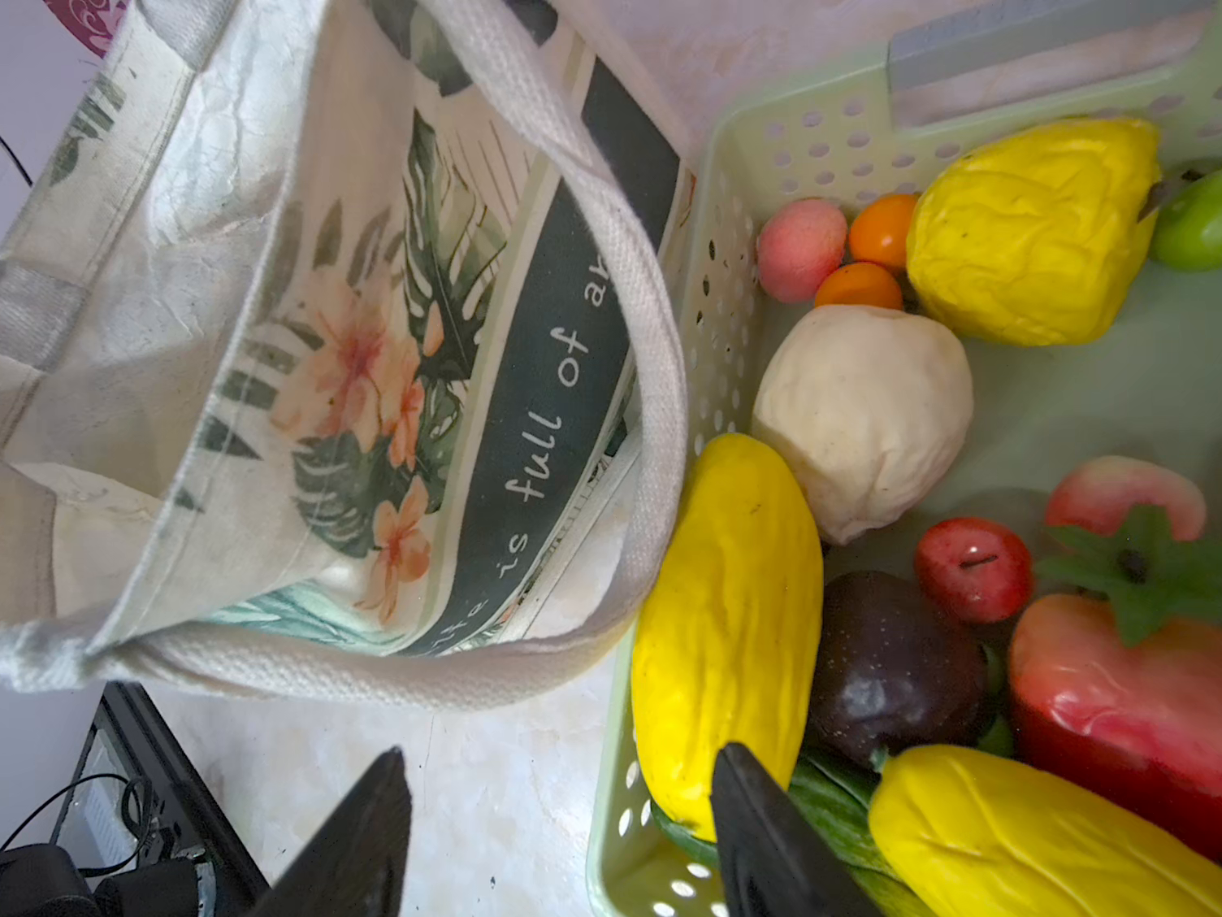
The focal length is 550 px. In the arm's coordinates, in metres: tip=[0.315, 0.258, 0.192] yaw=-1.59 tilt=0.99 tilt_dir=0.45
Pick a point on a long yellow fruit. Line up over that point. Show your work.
Long yellow fruit: pixel (730, 614)
Spot straight below the gripper: (699, 742)
Offset right in the picture ~ 0.009 m
Offset up in the picture ~ 0.032 m
Picture right, in the arm's axes = (cos(yaw), sin(yaw)) = (cos(-1.59), sin(-1.59)) = (-0.019, -1.000)
Picture up, in the arm's axes = (-sin(yaw), cos(yaw)) = (1.000, -0.019)
Move = offset right * picture right + offset up * picture up = 0.009 * (-0.019, -1.000) + 0.032 * (1.000, -0.019) = (0.032, -0.010) m
Target = tip + move = (0.315, 0.258) + (0.032, -0.010) = (0.347, 0.248) m
Distance to move = sqrt(0.032**2 + (-0.010)**2) = 0.034 m
Lined up already (within 0.02 m)? 0.034 >= 0.02, so no
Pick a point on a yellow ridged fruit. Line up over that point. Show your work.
Yellow ridged fruit: pixel (1028, 241)
Spot straight below the gripper: (699, 742)
Offset right in the picture ~ 0.107 m
Offset up in the picture ~ 0.136 m
Picture right, in the arm's axes = (cos(yaw), sin(yaw)) = (cos(-1.59), sin(-1.59)) = (-0.019, -1.000)
Picture up, in the arm's axes = (-sin(yaw), cos(yaw)) = (1.000, -0.019)
Move = offset right * picture right + offset up * picture up = 0.107 * (-0.019, -1.000) + 0.136 * (1.000, -0.019) = (0.134, -0.110) m
Target = tip + move = (0.315, 0.258) + (0.134, -0.110) = (0.449, 0.148) m
Distance to move = sqrt(0.134**2 + (-0.110)**2) = 0.173 m
Lined up already (within 0.02 m)? 0.173 >= 0.02, so no
